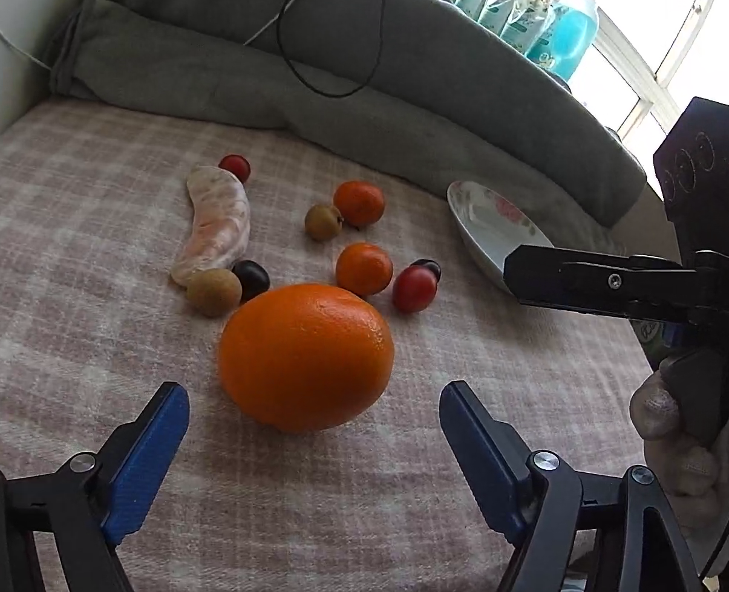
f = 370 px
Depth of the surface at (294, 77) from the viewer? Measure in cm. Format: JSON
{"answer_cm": 30.9}
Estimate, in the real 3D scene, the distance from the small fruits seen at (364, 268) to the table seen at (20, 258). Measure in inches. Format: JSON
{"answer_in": 8.1}
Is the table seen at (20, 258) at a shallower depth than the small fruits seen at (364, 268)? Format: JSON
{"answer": true}
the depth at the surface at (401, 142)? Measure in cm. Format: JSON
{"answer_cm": 36.6}
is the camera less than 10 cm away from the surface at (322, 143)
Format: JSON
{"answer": false}
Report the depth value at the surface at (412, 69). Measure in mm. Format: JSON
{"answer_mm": 350}
